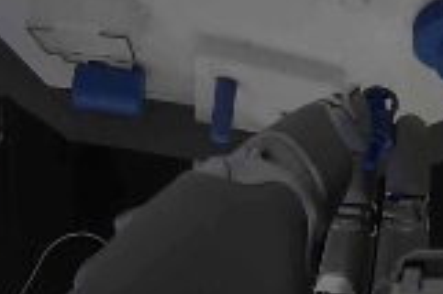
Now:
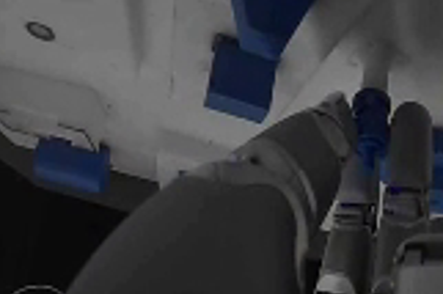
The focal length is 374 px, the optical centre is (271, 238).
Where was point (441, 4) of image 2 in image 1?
out of view
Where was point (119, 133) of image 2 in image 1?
[156, 47]
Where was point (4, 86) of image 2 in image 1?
[44, 5]
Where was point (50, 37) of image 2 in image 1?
out of view
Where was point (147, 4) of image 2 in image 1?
out of view
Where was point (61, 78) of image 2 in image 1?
out of view
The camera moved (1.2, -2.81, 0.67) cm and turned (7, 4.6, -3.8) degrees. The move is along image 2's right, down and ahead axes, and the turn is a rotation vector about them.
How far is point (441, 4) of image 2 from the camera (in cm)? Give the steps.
Same point in image 1: out of view, so can't triangulate
Estimated depth ≈ 9.3 cm
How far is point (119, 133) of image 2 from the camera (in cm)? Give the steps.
Same point in image 1: (156, 47)
Lens distortion: too large to triangulate
Estimated depth ≈ 26.0 cm
